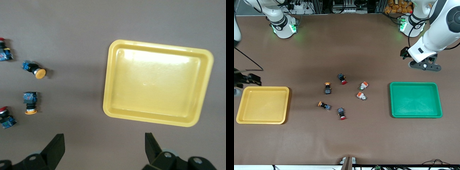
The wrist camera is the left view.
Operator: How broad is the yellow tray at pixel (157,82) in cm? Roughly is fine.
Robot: The width of the yellow tray at pixel (157,82) is 34 centimeters.
